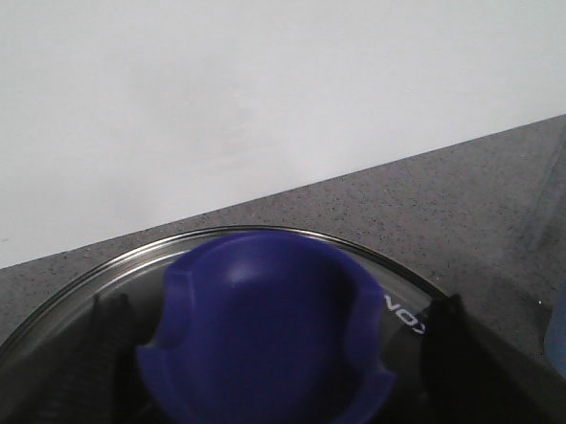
Q1. The spot at (282, 203) or the spot at (407, 344): which one is nearer the camera?
A1. the spot at (407, 344)

Q2. From the camera, how far is the spot at (405, 216)?
A2. approximately 449 mm

Q3. Would you say the spot at (299, 166) lies more than 220 mm from where the camera is? True or false?
A3. true

Q4. Please tell me the depth of the spot at (58, 322) as seen from the camera.
A4. approximately 164 mm

